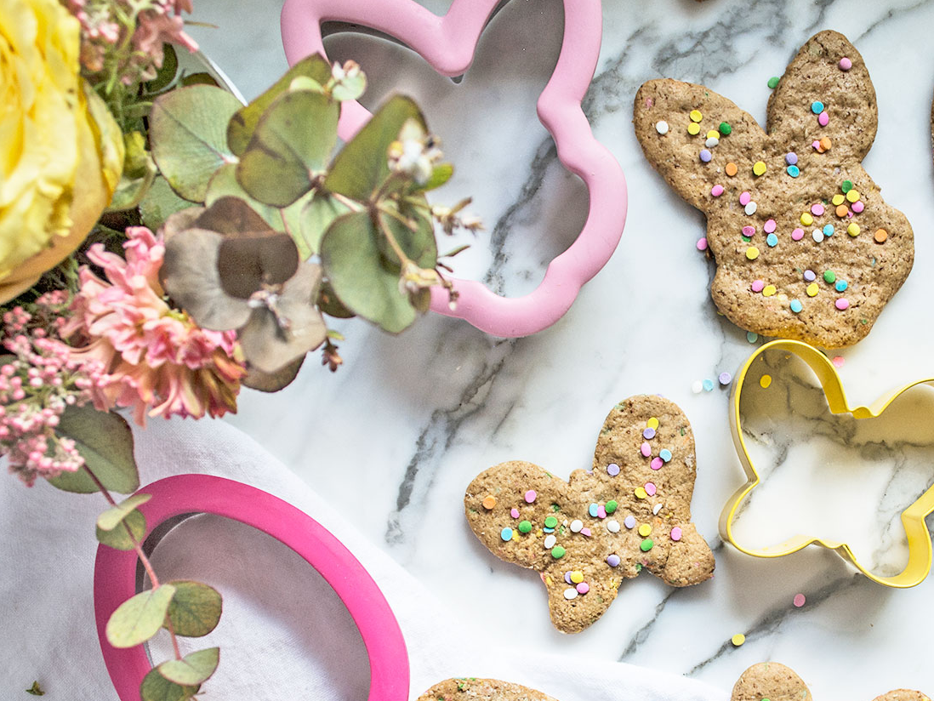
> I want to know how far the brown sugar cookie at <785, 196> is from the camera. Answer in a sentence.
In camera coordinates, the brown sugar cookie at <785, 196> has a depth of 41.3 cm.
> camera to the yellow butterfly cookie cutter at <865, 412> distance pls
Answer in a sentence.
The estimated depth of the yellow butterfly cookie cutter at <865, 412> from the camera is 40.7 cm.
> camera to the point at <612, 668> distance pls
Answer in a sentence.
From the viewpoint of this photo, the point at <612, 668> is 41.7 cm away.
> Measure the straight-line distance from the pink oval cookie cutter at <347, 589> to the brown sugar cookie at <785, 196>. Answer in a sentence.
The distance separating the pink oval cookie cutter at <347, 589> and the brown sugar cookie at <785, 196> is roughly 17.7 cm.
> The pink oval cookie cutter at <347, 589> — depth? Answer in a sentence.
The distance between the camera and the pink oval cookie cutter at <347, 589> comes out to 37.8 cm.
> How far back from the lens is the point at <694, 529>? Answer in a sentence.
The estimated depth of the point at <694, 529> from the camera is 41.8 cm.
